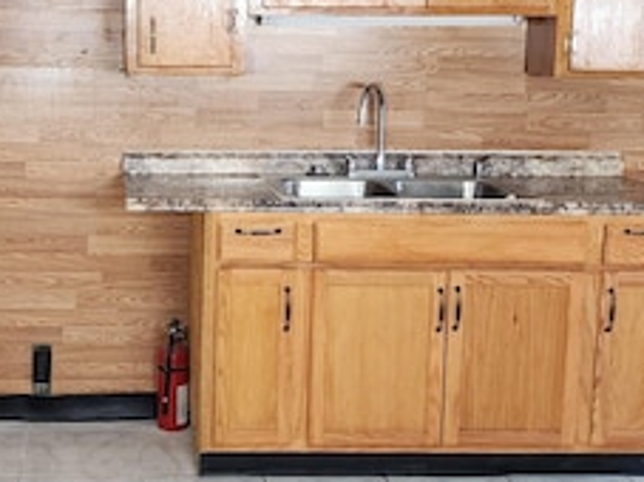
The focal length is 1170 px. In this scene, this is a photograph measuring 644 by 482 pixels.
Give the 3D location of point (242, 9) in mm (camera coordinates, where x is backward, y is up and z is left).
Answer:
(-3732, 747, 257)

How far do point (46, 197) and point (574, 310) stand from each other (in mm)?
1791

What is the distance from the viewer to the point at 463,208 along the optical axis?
364 cm

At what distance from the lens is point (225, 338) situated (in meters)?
3.61

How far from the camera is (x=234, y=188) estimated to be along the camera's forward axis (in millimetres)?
3852

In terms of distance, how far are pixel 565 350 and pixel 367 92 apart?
1.10 metres

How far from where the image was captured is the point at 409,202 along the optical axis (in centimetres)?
363

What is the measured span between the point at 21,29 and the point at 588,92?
2.02m

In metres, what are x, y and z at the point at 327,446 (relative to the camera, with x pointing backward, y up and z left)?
(-3.72, -0.64, -0.01)

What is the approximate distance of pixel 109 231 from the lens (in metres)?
4.07

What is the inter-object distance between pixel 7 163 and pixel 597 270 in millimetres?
1979

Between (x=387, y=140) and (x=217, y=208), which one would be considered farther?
(x=387, y=140)

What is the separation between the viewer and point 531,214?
3.67 meters

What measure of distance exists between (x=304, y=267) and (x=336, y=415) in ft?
1.58

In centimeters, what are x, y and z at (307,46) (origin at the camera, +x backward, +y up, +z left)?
(-407, 68, 5)

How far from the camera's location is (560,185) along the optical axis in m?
4.19

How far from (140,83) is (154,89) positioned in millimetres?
53

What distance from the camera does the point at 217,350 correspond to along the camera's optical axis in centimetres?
361

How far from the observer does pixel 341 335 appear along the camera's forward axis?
12.0 feet
